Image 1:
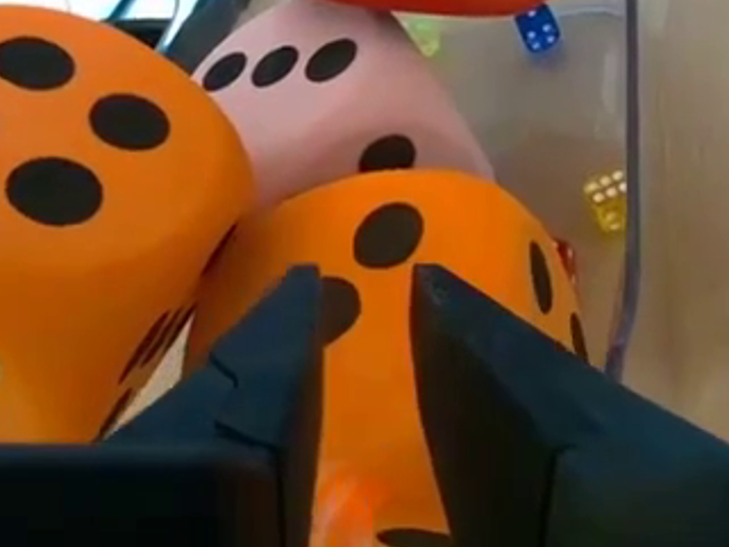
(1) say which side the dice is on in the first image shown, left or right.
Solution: left
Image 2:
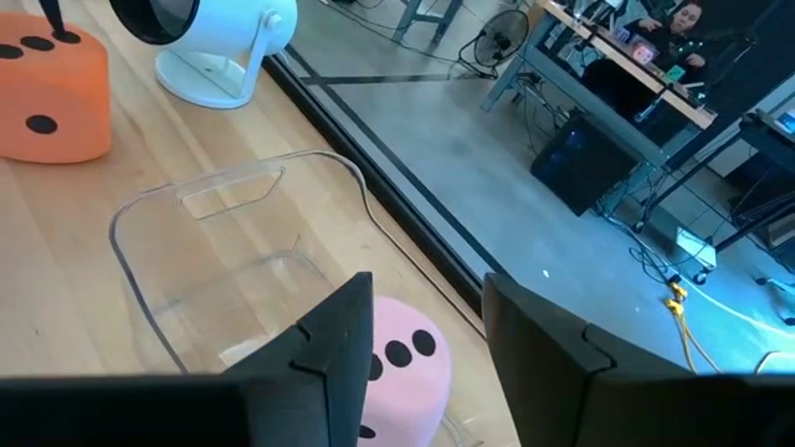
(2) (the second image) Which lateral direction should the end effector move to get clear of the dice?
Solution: right
